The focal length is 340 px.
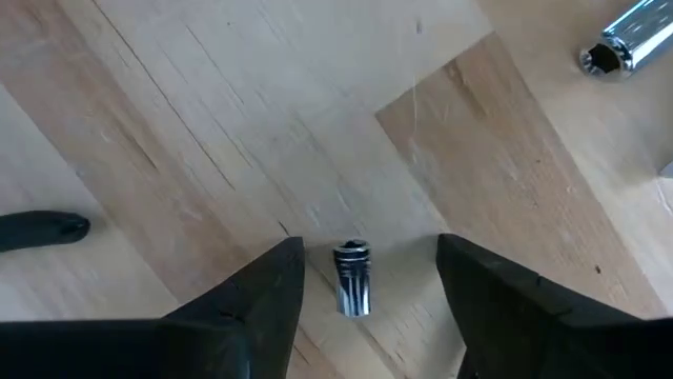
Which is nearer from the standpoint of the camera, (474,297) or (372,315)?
(474,297)

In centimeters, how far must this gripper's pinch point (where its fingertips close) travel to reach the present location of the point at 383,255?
0.5

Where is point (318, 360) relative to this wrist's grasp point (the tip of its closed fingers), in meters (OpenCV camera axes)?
(-0.018, 0.036, 0.000)

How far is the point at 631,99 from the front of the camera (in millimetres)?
100

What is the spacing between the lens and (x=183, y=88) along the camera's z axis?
0.316 feet

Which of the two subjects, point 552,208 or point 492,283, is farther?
point 552,208

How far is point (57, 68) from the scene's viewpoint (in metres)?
0.095

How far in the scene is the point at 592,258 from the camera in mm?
106

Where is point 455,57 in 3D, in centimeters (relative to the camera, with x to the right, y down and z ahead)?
(3.3, -3.8, 9.7)

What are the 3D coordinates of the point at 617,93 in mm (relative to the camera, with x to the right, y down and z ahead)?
(81, -29, 99)

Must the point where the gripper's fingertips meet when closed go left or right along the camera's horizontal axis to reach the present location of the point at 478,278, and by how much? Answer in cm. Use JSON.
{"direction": "right", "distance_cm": 2.2}

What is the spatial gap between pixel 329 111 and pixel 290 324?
0.059m

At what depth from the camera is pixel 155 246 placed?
4.05 inches

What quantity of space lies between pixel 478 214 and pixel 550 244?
0.083ft

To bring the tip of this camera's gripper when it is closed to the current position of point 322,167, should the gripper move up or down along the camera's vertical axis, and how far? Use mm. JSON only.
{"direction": "up", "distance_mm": 25}

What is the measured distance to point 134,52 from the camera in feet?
0.311

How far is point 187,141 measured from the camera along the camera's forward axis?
0.099 meters

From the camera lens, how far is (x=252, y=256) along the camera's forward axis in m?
0.104

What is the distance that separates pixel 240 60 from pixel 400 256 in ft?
0.243

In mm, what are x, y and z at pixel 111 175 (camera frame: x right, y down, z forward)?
(-68, -5, 99)

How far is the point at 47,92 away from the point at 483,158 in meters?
0.127

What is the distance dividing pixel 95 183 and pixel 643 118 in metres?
0.164

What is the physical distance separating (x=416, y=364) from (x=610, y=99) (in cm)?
10.0

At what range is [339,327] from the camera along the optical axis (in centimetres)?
10.8
